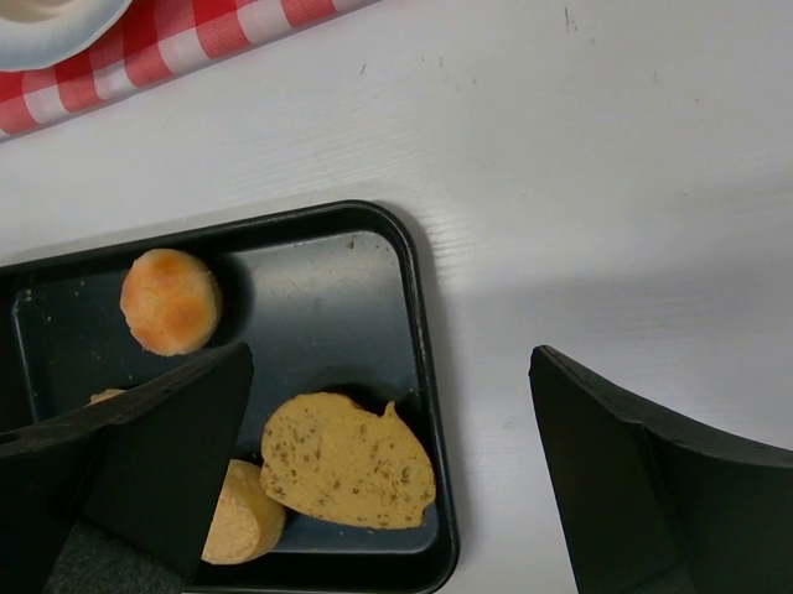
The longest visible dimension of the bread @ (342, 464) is 10.6 cm.
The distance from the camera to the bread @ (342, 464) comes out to 28.8 cm.
